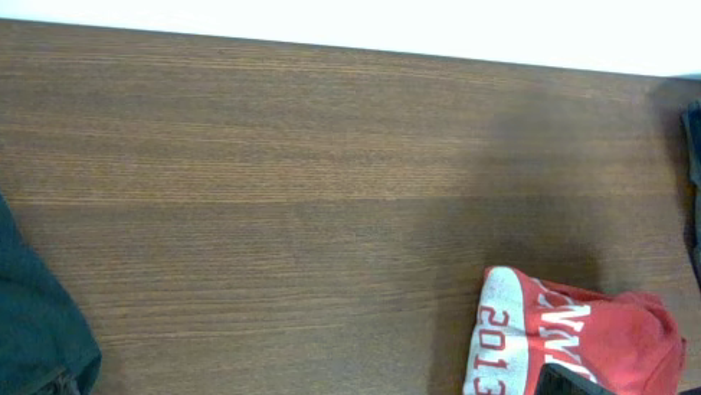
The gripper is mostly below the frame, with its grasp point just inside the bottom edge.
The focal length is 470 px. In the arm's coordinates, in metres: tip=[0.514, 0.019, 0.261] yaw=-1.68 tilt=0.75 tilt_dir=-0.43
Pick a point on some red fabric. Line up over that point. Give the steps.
Red fabric: pixel (544, 320)
Going straight down, the gripper lands at: (205, 356)
Offset right in the image: about 0.258 m
Offset up in the image: about 0.029 m
Image right, in the arm's axes = (cos(yaw), sin(yaw)) = (cos(-1.68), sin(-1.68)) = (-0.109, -0.994)
Image up, in the arm's axes = (-sin(yaw), cos(yaw)) = (0.994, -0.109)
Move = offset right * image right + offset up * image up = 0.258 * (-0.109, -0.994) + 0.029 * (0.994, -0.109) = (0.001, -0.260) m
Target = tip + move = (0.514, 0.019) + (0.001, -0.260) = (0.515, -0.241) m
Distance to move = sqrt(0.001^2 + (-0.260)^2) = 0.260 m
Lined up before moving (within 0.02 m)? 0.260 >= 0.02, so no
